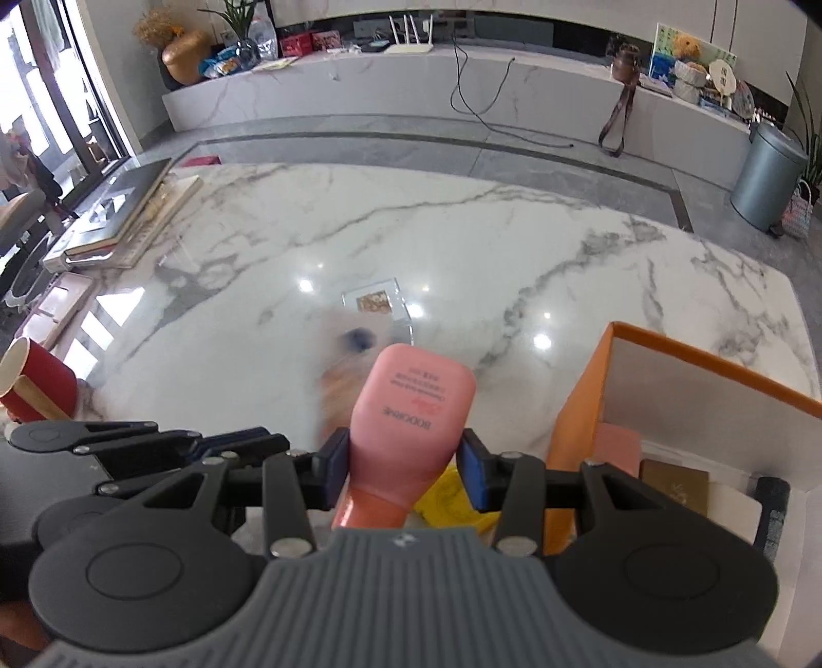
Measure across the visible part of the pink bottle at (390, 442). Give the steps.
Actual size ≈ 3.7 cm
Edge pixels: (349, 428), (449, 462)
Size in pixels = √((449 - 349)² + (462 - 428)²) = 106 px
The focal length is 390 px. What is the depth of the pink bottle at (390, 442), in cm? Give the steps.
Depth = focal length × actual size / size in pixels = 390 × 3.7 / 106 = 13.6 cm
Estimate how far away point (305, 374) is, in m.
0.32
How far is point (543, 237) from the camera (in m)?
0.40
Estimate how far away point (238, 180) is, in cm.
54.3
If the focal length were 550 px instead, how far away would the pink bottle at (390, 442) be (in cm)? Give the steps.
Depth = focal length × actual size / size in pixels = 550 × 3.7 / 106 = 19.2 cm
